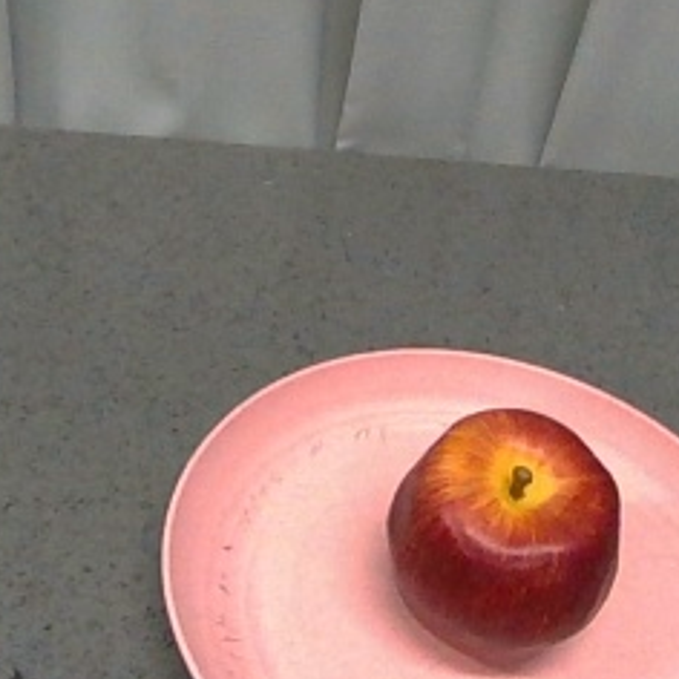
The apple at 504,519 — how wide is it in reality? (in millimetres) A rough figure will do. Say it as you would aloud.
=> Eighty-two millimetres.
